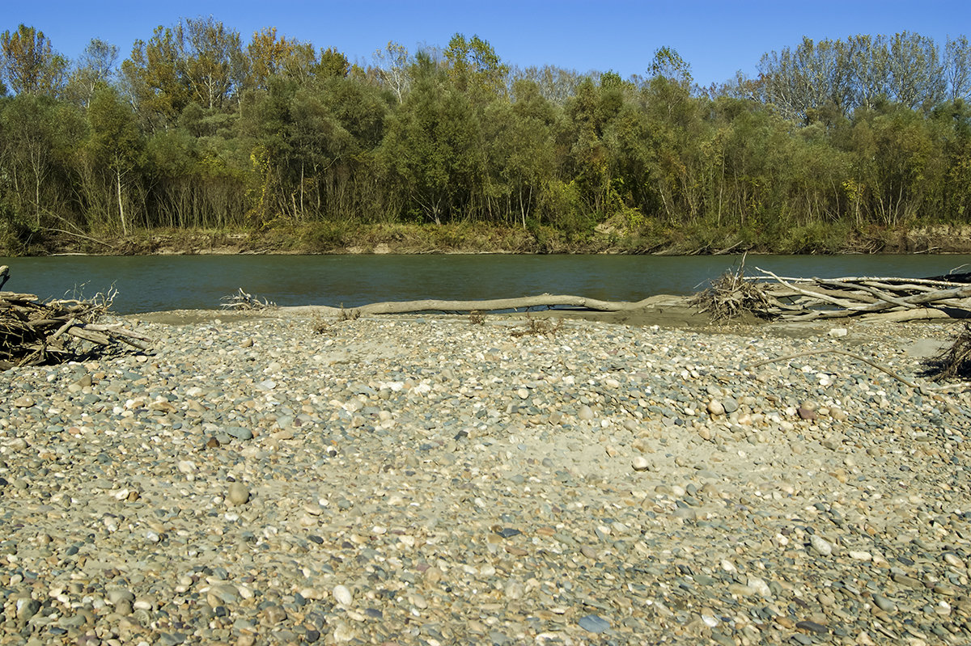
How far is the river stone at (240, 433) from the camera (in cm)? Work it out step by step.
Endpoints: (226, 432), (252, 434)
Actual size: about 27.7 cm
Apparent size = sqrt((252 - 226)^2 + (434 - 432)^2) = 26 px
Focal length: about 750 px
Distance = focal length * actual size / apparent size = 750 * 27.7 / 26 = 799.0 cm
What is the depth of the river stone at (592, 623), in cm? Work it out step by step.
Endpoints: (578, 620), (610, 626)
Actual size: about 20.9 cm
Apparent size = sqrt((610 - 578)^2 + (626 - 620)^2) = 33 px
Distance = focal length * actual size / apparent size = 750 * 20.9 / 33 = 475.0 cm
